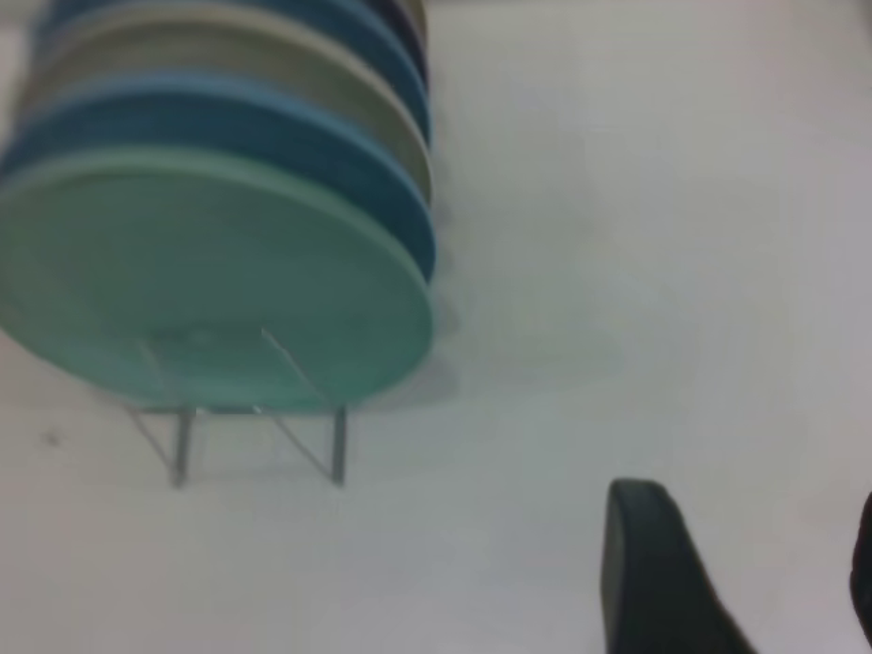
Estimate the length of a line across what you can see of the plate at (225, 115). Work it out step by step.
Actual size ≈ 15.1 cm
Opposite edges: (43, 110), (423, 199)
Apparent size = √((423 − 43)² + (199 − 110)²) = 390 px
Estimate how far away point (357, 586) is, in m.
0.41
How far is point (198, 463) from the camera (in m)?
0.45
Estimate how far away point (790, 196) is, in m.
0.51
